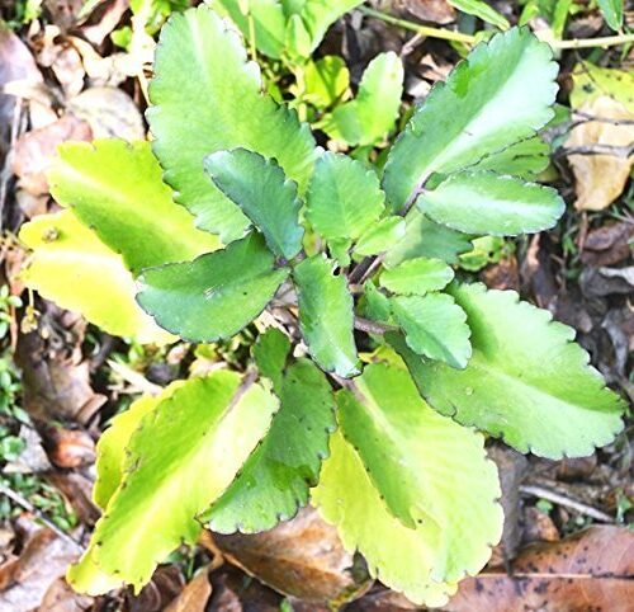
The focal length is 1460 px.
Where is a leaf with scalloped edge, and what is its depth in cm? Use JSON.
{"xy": [217, 117], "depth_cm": 61.0}
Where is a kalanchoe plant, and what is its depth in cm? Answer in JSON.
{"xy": [315, 307], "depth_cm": 58.6}
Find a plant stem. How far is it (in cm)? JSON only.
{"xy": [420, 28], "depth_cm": 75.0}
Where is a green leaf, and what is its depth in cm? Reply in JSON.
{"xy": [410, 489], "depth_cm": 66.6}
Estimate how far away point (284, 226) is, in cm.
58.1
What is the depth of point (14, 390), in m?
0.77
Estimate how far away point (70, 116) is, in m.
0.77
